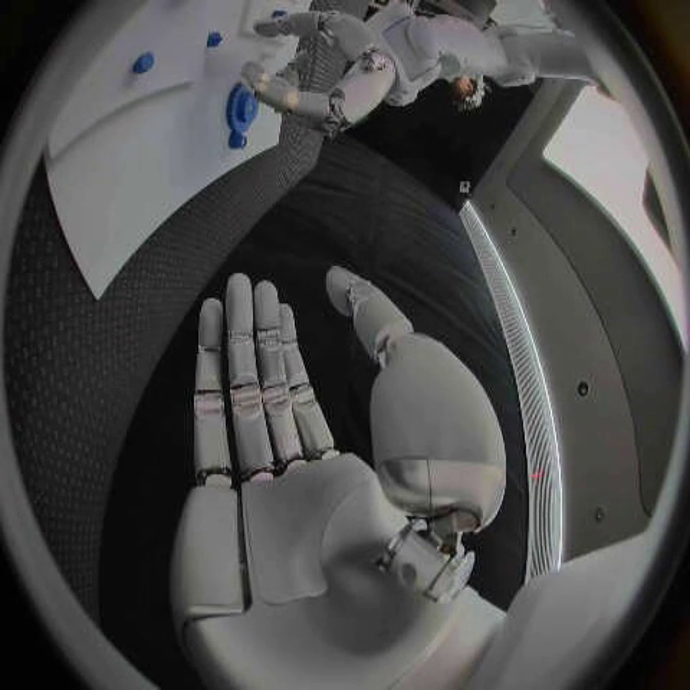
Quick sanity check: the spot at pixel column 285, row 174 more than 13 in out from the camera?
yes

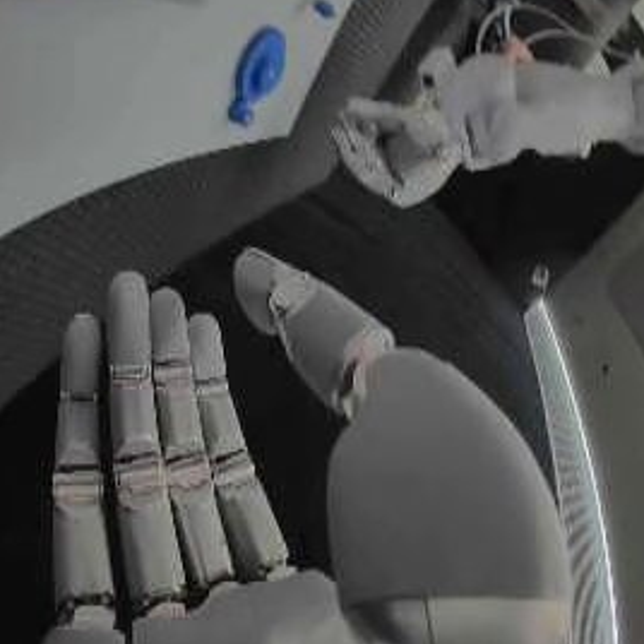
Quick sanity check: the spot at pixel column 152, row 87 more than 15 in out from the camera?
no

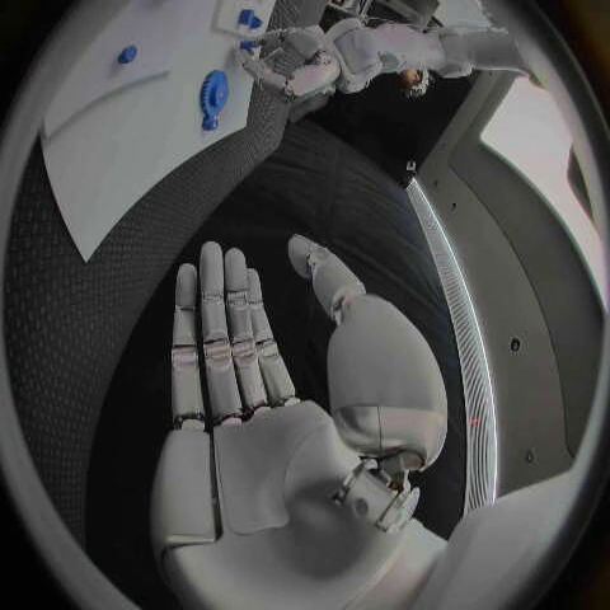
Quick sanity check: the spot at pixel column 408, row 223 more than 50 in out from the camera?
yes

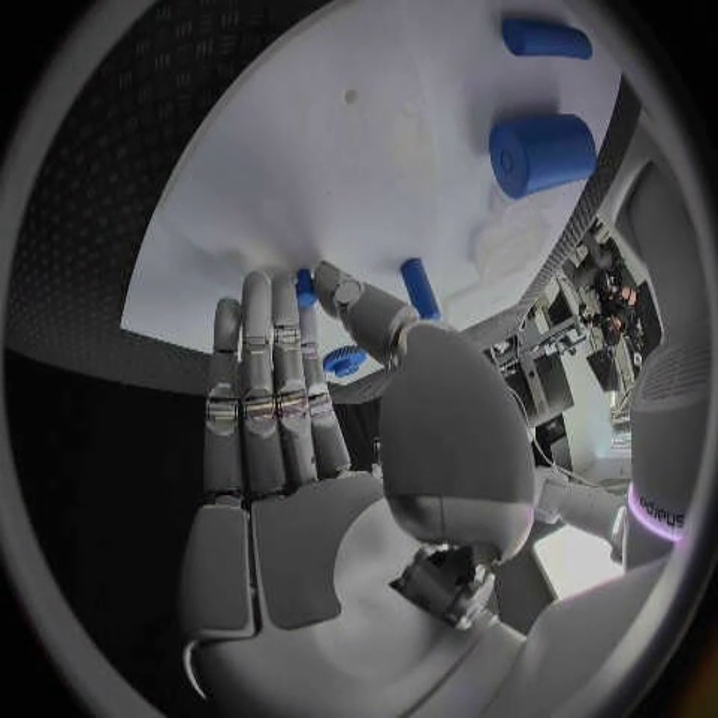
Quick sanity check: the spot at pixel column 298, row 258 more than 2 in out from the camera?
yes

